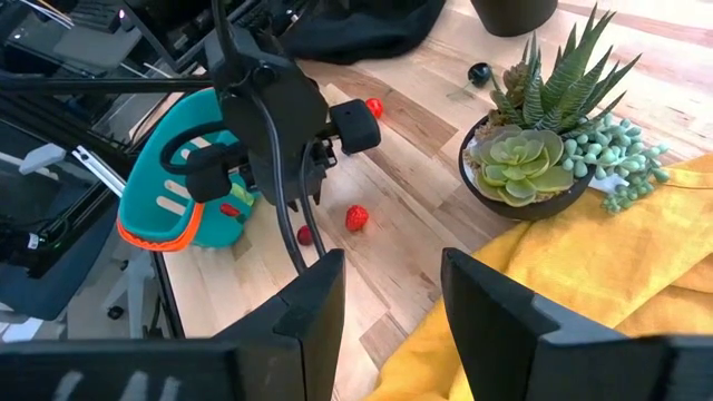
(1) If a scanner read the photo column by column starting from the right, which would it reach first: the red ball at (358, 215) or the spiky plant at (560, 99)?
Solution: The spiky plant
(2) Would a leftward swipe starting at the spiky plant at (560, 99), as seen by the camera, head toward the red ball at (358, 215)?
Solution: Yes
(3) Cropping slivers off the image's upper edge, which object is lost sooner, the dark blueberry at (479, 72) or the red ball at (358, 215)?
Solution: The dark blueberry
